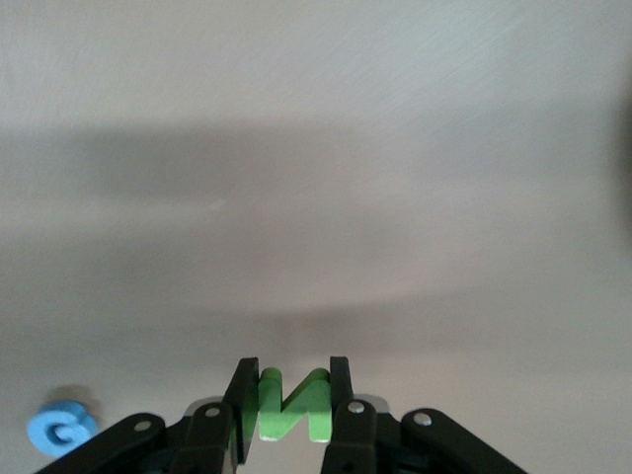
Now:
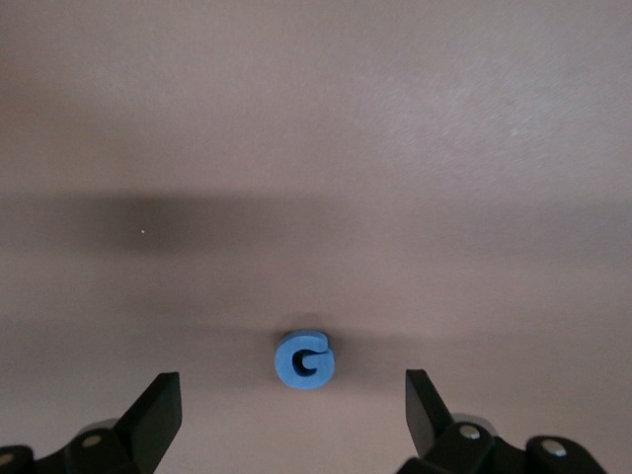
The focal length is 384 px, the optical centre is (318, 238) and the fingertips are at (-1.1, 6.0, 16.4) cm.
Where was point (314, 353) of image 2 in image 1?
[68, 423]
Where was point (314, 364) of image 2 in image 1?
[69, 434]
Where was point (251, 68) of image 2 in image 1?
out of view
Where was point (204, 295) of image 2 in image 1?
out of view
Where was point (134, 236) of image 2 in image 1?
out of view
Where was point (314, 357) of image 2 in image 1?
[68, 429]
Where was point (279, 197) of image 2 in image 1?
out of view
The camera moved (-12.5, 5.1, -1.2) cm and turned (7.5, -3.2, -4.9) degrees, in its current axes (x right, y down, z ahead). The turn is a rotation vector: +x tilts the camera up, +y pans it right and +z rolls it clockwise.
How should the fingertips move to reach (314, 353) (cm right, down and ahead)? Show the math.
In image 1: (68, 423)
Lens distortion: small
With the camera's turn undone = (68, 423) rotated by (-7.5, 3.2, 4.9) degrees = (64, 458)
Disparity in x = 64 - 314 = -250 px
Pixels from centre = 64 - 318 = -254 px
Depth = (focal length * move right - pixels from centre * move ahead) / disparity = (384 * (-12.5) - (-254) * (-1.2)) / (-250) = (-4800 - 304.8) / (-250) = -5104.8 / (-250) = 20.4 cm
Right of the camera = (x - centre x) * depth / focal length = (314 - 318) * 20.4 / 384 = -0.2 cm
Down from the camera = (y - centre y) * depth / focal length = (353 - 238) * 20.4 / 384 = 6.1 cm
From the fingertips = (right, down, depth) - fingertips = (-0.2, 6.1, 20.4) - (-1.1, 6.0, 16.4) = (0.9, 0.1, 4.0) cm
Between the fingers? no
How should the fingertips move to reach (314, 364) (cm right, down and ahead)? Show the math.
In image 1: (69, 434)
Lens distortion: small
With the camera's turn undone = (69, 434) rotated by (-7.5, 3.2, 4.9) degrees = (63, 471)
Disparity in x = 63 - 314 = -251 px
Pixels from centre = 63 - 318 = -255 px
Depth = (focal length * move right - pixels from centre * move ahead) / disparity = (384 * (-12.5) - (-255) * (-1.2)) / (-251) = (-4800 - 306) / (-251) = -5106 / (-251) = 20.3 cm
Right of the camera = (x - centre x) * depth / focal length = (314 - 318) * 20.3 / 384 = -0.2 cm
Down from the camera = (y - centre y) * depth / focal length = (364 - 238) * 20.3 / 384 = 6.7 cm
From the fingertips = (right, down, depth) - fingertips = (-0.2, 6.7, 20.3) - (-1.1, 6.0, 16.4) = (0.9, 0.7, 3.9) cm
Between the fingers? no
